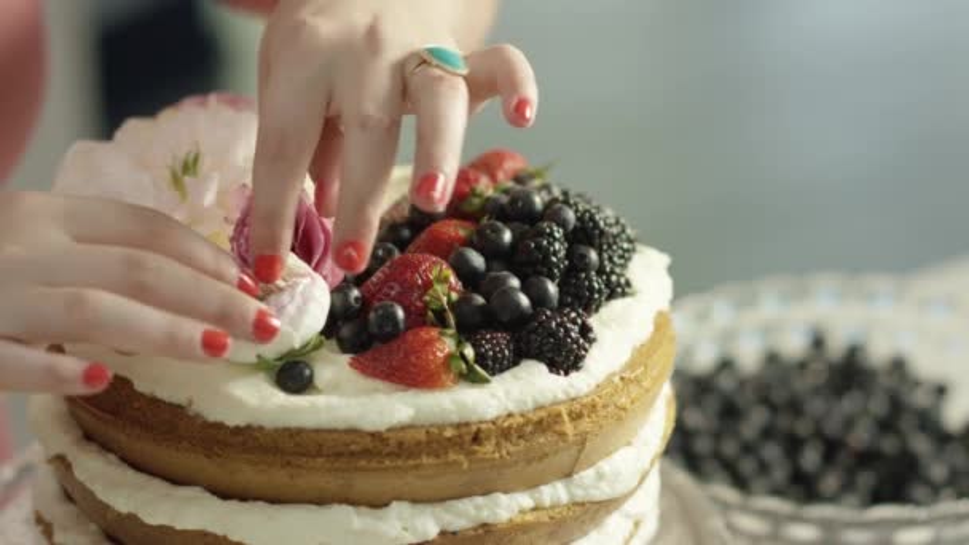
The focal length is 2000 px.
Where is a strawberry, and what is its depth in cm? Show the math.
Location: (411, 359)
Edges: (351, 364), (453, 354)
Apparent size = √((453 - 351)² + (364 - 354)²) = 102 px
Physical size ≈ 3.7 cm
Distance = focal length × physical size / apparent size = 2000 × 3.7 / 102 = 72.5 cm
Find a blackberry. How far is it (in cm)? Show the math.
Location: (557, 340)
Edges: (515, 338), (593, 340)
Apparent size = √((593 - 515)² + (340 - 338)²) = 78 px
Physical size ≈ 2.9 cm
Distance = focal length × physical size / apparent size = 2000 × 2.9 / 78 = 74.4 cm
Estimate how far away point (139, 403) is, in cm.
74.8
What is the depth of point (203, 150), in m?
0.795
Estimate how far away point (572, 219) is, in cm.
79.7
